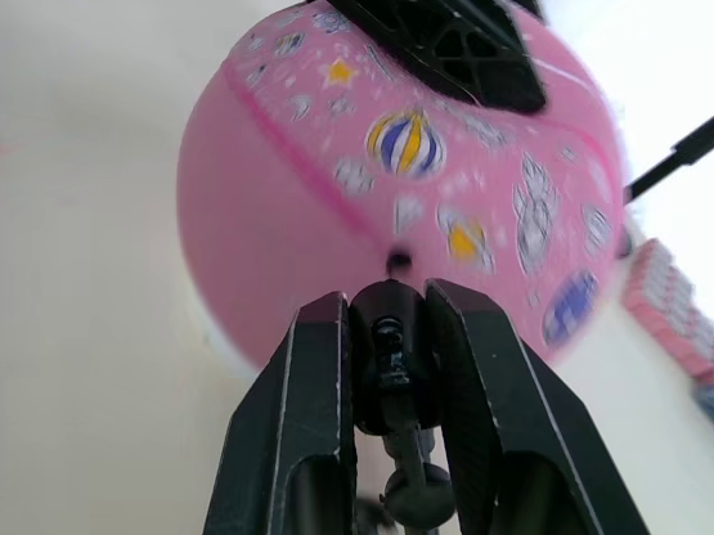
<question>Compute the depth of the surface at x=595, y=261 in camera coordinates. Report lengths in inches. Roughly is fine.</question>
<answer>The camera is 6 inches from the surface at x=595, y=261.</answer>
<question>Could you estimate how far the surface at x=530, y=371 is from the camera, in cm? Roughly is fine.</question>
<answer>The surface at x=530, y=371 sits about 7 centimetres away.</answer>
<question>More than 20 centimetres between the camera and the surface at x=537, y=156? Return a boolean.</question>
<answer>False</answer>
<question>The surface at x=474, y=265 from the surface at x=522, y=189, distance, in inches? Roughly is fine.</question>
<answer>About 1 inch apart.</answer>
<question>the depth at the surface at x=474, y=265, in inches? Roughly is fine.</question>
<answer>Somewhere near 5 inches.</answer>
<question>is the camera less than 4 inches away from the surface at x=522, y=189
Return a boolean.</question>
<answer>False</answer>
